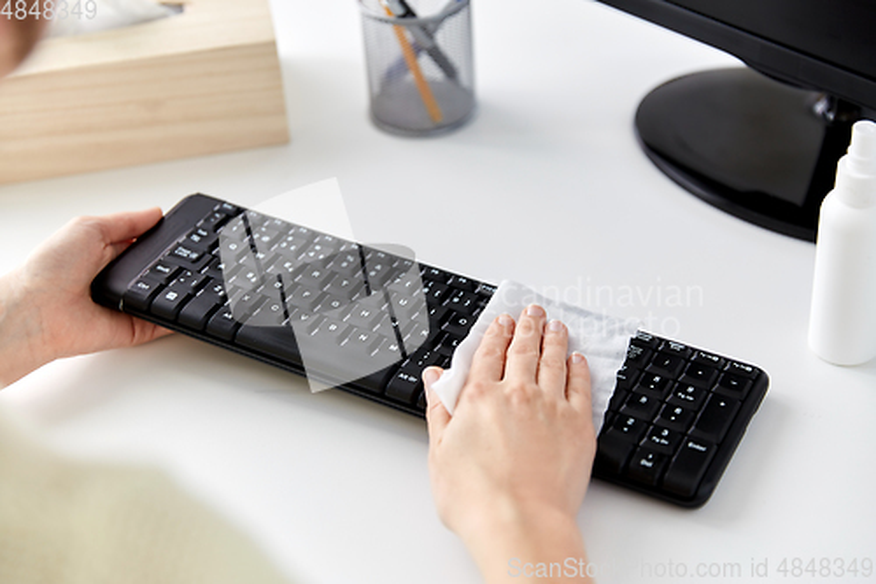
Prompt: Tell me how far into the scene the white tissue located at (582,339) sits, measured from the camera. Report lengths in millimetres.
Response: About 881 millimetres.

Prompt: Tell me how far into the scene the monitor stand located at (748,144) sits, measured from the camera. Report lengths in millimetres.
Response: About 1066 millimetres.

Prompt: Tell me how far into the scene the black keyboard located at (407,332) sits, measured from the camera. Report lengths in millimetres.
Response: About 886 millimetres.

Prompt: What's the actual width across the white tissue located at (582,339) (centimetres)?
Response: Best guess: 11.1 centimetres.

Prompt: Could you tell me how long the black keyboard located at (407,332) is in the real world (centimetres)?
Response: Somewhere around 43.5 centimetres.

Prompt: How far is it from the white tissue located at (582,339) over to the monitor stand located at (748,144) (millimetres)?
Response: It comes to 283 millimetres.

